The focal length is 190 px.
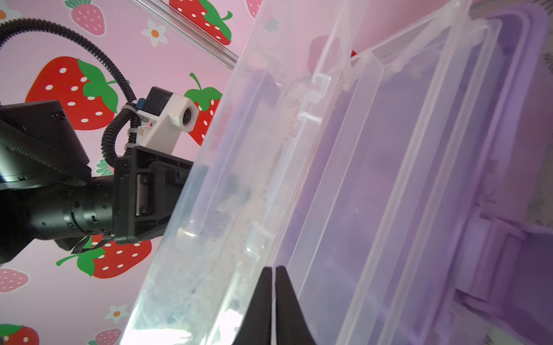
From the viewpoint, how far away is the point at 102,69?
0.516 m

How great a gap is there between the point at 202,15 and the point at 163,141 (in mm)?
453

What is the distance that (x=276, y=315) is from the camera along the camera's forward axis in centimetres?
6.7

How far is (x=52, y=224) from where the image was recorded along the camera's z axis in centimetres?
17.8

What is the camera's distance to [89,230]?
18.6 cm

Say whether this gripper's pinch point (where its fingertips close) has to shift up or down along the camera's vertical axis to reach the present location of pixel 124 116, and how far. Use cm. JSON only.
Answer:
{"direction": "up", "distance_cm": 10.1}

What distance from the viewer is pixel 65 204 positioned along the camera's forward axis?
17.9cm

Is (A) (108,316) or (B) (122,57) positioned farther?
(A) (108,316)

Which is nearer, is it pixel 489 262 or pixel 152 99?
pixel 489 262

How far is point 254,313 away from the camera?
65 millimetres

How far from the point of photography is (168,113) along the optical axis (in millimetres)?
207

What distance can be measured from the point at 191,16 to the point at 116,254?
0.691 metres

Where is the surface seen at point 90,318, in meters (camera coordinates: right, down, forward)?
(-0.562, 0.434, 0.594)

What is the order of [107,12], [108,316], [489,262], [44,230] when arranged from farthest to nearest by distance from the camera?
1. [108,316]
2. [107,12]
3. [44,230]
4. [489,262]

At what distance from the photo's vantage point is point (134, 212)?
136 millimetres

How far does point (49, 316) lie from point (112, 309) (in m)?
0.143

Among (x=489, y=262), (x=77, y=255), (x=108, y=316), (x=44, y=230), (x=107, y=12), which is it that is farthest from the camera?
(x=108, y=316)

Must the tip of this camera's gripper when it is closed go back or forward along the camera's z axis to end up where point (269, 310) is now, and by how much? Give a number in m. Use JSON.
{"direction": "back", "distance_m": 0.027}

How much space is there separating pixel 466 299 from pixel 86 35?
81.4cm

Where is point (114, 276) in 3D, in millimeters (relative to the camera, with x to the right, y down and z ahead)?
(-495, 317, 601)

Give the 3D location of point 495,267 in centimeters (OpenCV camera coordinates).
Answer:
(15.2, 6.4, 13.2)

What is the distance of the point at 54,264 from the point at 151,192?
0.686 meters

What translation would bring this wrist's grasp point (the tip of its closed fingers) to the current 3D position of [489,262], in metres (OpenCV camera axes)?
(0.151, 0.011, 0.039)

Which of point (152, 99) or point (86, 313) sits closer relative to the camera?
point (152, 99)

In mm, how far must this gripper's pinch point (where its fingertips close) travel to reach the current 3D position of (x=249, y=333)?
37

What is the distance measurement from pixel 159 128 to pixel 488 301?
299mm

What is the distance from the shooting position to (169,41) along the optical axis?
0.563 metres
